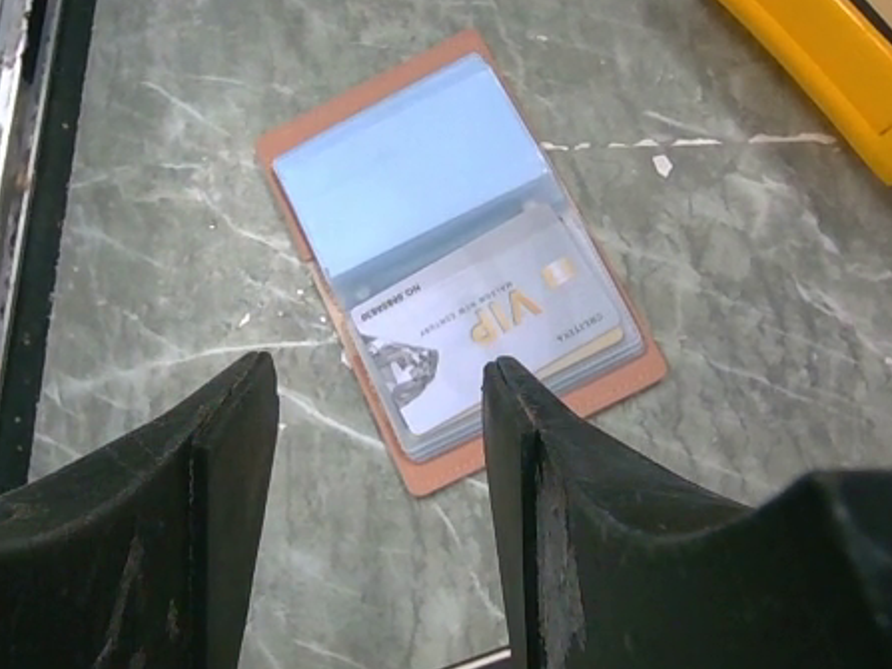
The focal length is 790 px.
(1) Would the fingertips overshoot the card holder at (x=440, y=232) if the gripper advanced 300 mm? Write 1 for yes and 0 for no.
Solution: 1
(2) Horizontally in the frame, is the hand to the right or left of the pale VIP card?
Solution: Left.
(3) Gripper needs to line up with the card holder at (x=440, y=232). Right or left?
Solution: Right.
(4) Does a forward translation of 51 mm carry the gripper's fingertips past the point level with the pale VIP card? Write 1 for yes and 0 for no.
Solution: 0
